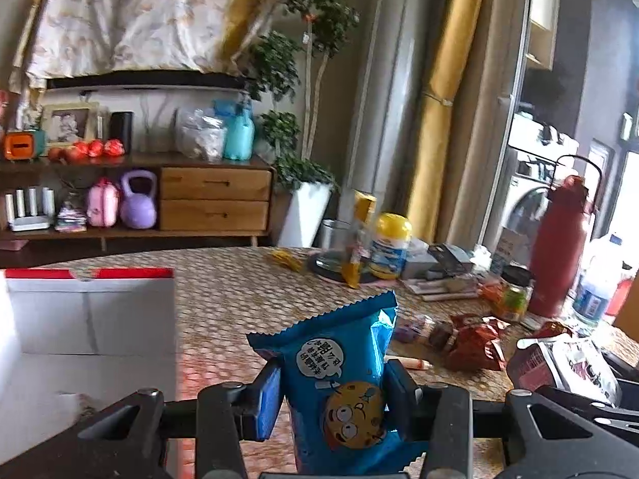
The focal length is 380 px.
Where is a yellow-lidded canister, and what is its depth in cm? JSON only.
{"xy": [393, 229], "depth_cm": 63.5}
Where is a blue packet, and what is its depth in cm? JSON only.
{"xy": [331, 355], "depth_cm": 13.3}
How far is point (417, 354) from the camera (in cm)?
47.5
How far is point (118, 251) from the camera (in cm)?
161.3
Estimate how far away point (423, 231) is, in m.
1.787
